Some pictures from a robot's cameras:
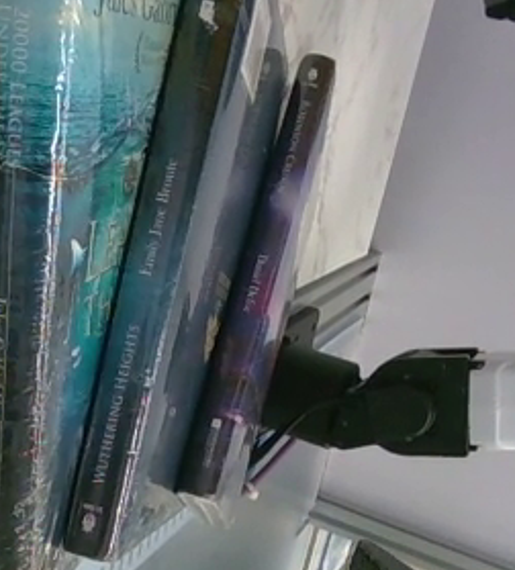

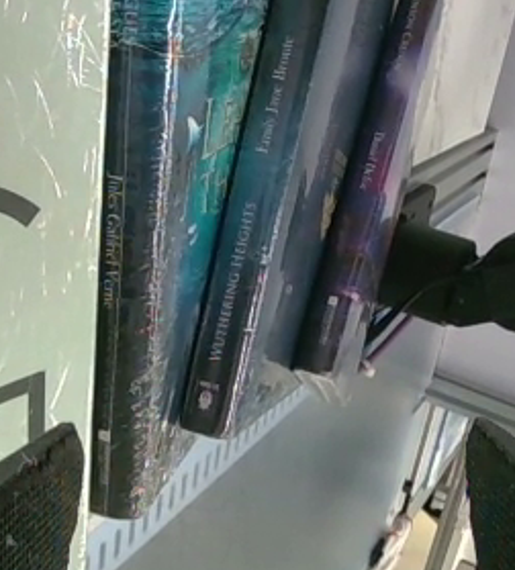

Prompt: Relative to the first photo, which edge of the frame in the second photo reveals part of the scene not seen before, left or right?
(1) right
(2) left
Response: 2

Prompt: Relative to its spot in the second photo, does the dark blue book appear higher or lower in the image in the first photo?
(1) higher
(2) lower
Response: 2

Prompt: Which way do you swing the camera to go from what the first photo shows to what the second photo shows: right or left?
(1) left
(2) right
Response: 1

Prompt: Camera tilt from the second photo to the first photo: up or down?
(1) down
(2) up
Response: 2

